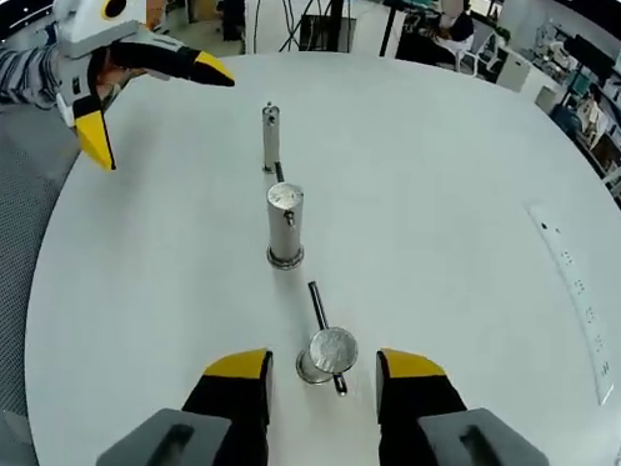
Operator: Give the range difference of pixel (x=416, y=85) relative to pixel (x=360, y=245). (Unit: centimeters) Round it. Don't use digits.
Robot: twenty centimetres
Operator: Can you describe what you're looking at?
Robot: I see three upright metal cylinders with thin rods through them on a white table, with my yellow-tipped fingers below, another gripper at the upper left and a cluttered room behind.
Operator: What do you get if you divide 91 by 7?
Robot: It's 13.
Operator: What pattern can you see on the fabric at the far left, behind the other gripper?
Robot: It has dark and light stripes.
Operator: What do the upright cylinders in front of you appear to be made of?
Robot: They appear to be made of shiny, silvery metal.
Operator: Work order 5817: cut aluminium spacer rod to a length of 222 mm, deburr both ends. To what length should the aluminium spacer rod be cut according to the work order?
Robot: The spacer rod should be cut to 222 mm.
